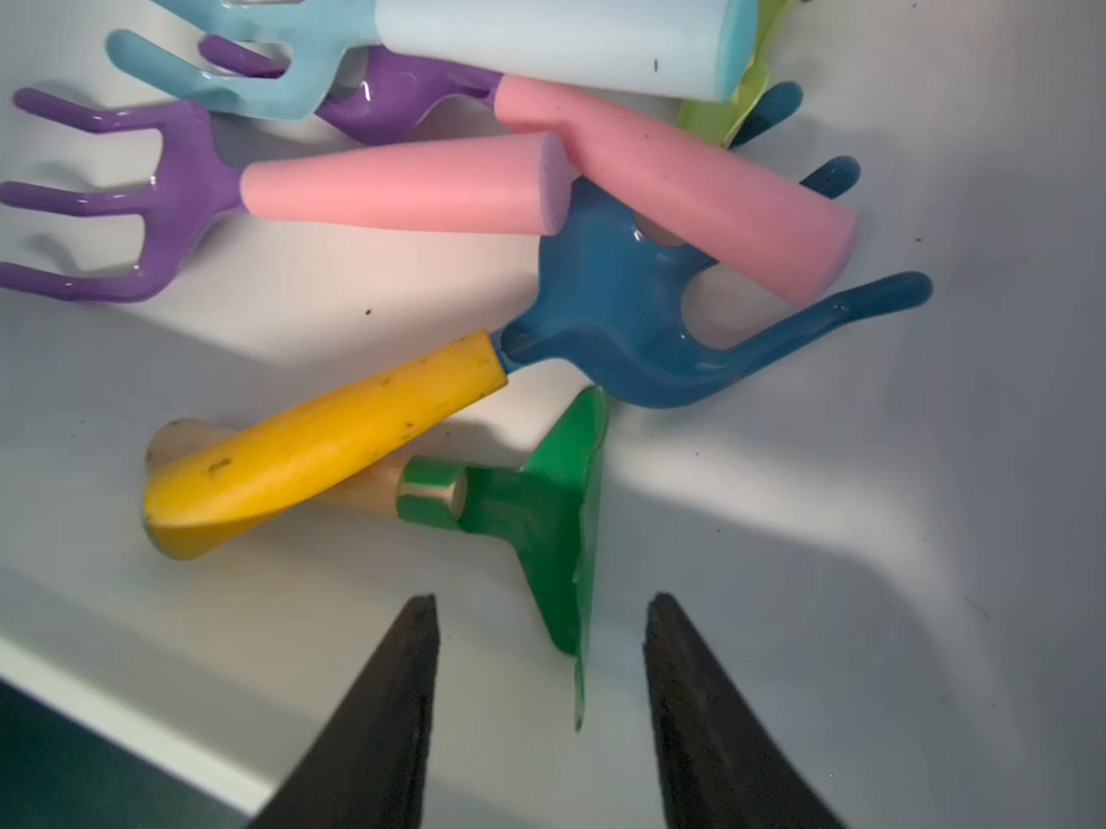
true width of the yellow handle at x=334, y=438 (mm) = 21
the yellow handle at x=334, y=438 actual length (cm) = 9.4
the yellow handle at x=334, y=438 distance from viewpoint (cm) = 13.1
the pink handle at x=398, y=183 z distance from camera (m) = 0.138
